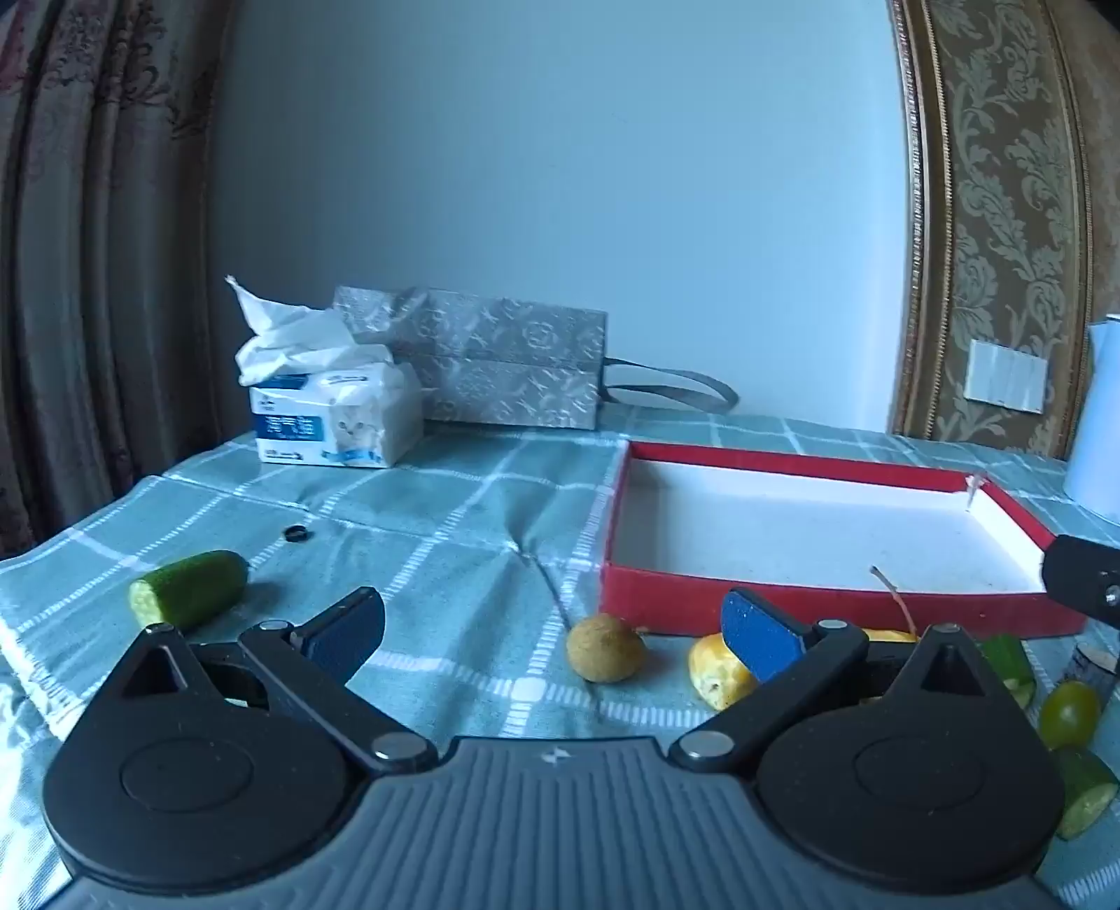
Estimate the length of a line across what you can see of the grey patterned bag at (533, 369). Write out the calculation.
Actual span ~ 11.7 cm
Edge pixels: (529, 425), (540, 303)
Span in the image = sqrt((540 - 529)**2 + (425 - 303)**2) = 122 px
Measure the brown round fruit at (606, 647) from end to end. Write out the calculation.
Actual span ~ 2.8 cm
Edge pixels: (579, 675), (628, 626)
Span in the image = sqrt((628 - 579)**2 + (675 - 626)**2) = 69 px
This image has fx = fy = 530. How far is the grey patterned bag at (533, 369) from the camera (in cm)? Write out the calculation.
Depth = focal length * actual span / span in the image = 530 * 11.7 / 122 = 50.8 cm
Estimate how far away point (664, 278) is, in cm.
72.9
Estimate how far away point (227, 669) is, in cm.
8.1
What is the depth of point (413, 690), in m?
0.190
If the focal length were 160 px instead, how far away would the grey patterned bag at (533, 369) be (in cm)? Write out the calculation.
Depth = focal length * actual span / span in the image = 160 * 11.7 / 122 = 15.3 cm
